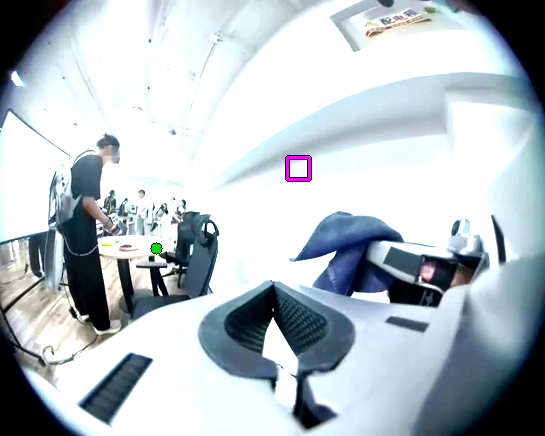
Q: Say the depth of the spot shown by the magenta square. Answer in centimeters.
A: 56.6 cm
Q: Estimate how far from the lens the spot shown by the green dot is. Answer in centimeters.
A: 107.7 cm
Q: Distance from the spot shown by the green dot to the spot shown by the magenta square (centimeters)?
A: 155.1 cm
